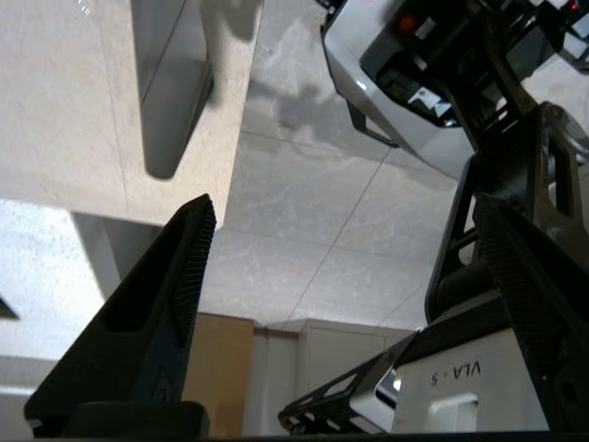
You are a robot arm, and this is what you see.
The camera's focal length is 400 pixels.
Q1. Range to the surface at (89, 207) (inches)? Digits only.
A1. 11.3

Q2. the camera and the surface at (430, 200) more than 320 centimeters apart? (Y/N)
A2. N

